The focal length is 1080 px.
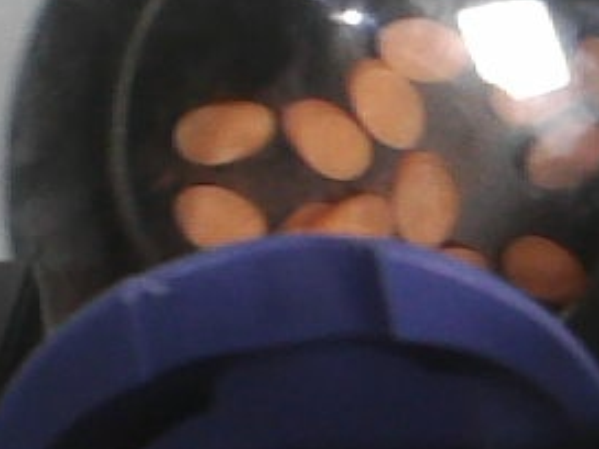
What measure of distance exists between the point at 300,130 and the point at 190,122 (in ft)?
0.090

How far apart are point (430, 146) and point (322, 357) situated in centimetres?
18.0

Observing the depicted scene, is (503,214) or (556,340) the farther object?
(503,214)

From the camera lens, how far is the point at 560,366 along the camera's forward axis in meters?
0.090

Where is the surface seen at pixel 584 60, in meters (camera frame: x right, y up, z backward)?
(0.064, 0.037, -0.238)

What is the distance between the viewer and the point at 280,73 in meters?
0.263

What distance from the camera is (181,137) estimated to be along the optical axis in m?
0.265

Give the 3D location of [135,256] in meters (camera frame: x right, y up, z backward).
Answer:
(-0.040, -0.008, -0.267)

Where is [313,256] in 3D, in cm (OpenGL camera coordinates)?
(0.1, -0.2, -8.5)

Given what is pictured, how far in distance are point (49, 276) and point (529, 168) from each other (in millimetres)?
117

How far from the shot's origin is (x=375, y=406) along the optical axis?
9.1 centimetres

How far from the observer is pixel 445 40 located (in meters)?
0.252

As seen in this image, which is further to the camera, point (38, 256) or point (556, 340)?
point (38, 256)

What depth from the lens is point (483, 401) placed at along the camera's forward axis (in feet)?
0.297

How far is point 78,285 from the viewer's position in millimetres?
263

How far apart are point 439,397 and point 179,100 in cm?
18.2

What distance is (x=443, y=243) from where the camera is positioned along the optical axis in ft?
0.887

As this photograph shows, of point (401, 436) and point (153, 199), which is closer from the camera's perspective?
point (401, 436)

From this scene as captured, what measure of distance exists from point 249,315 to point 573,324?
40 mm

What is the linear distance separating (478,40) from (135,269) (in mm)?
100

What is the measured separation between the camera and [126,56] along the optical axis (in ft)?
0.845
